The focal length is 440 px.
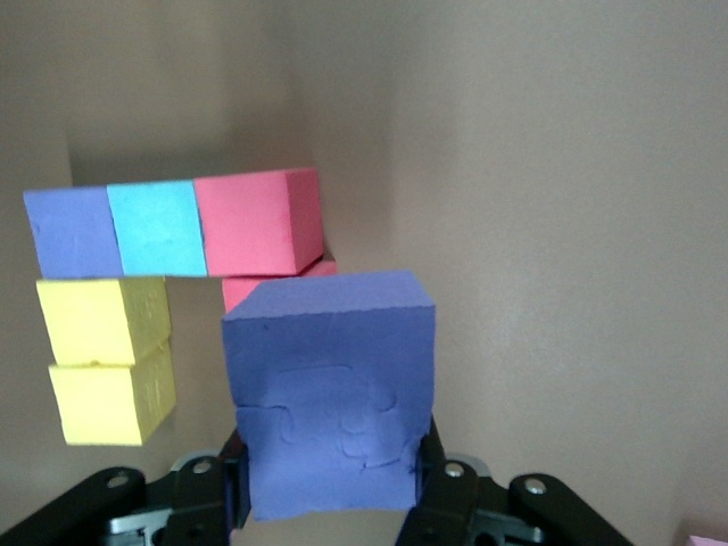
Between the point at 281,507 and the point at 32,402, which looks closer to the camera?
the point at 281,507

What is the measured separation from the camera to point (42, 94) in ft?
1.077

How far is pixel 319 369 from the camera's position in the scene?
121mm

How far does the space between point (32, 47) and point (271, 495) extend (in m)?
0.371

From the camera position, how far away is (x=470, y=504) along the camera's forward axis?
0.331 ft

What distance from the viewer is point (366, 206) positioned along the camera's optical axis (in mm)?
303

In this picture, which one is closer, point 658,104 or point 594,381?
point 658,104

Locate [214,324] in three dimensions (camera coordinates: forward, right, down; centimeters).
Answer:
(35.3, -12.3, 3.8)

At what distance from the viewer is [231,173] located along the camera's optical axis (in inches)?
12.45

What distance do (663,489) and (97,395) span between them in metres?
0.412

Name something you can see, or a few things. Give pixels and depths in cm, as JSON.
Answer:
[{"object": "purple cube", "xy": [72, 232], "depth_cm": 28.4}, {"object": "purple block", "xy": [329, 398], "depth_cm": 12.2}, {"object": "light blue cube", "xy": [157, 228], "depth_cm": 27.4}, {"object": "red cube", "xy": [258, 221], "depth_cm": 26.0}]

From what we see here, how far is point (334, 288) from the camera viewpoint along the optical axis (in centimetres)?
15.4

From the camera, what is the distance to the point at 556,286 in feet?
0.958

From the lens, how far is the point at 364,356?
120mm

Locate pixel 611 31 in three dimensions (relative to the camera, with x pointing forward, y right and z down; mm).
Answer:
(249, 139, -141)

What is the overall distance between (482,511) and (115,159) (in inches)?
13.64

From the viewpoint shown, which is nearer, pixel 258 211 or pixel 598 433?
pixel 258 211

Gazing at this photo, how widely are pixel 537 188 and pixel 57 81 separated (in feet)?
1.153
